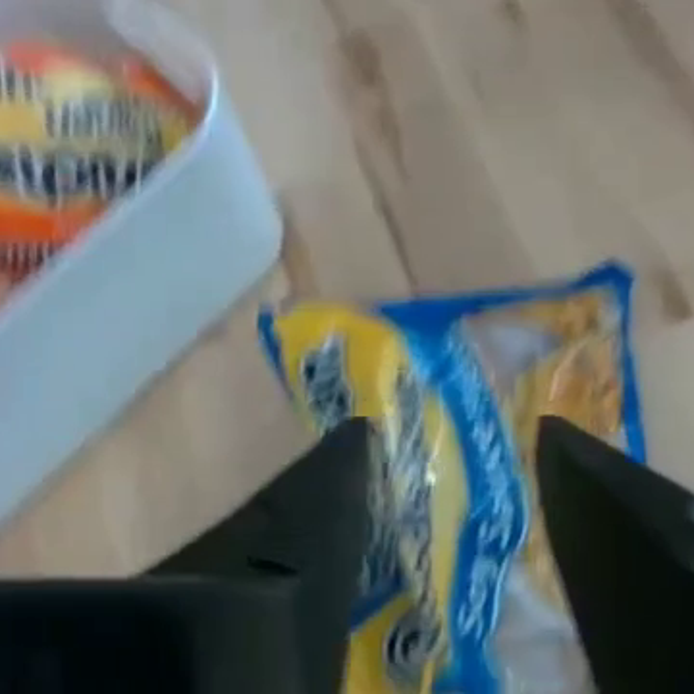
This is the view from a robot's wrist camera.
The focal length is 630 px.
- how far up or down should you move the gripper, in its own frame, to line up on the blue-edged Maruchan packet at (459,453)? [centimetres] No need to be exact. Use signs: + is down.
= 4
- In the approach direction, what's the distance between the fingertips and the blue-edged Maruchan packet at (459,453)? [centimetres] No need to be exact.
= 6
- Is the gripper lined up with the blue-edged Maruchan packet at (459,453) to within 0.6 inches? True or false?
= False.
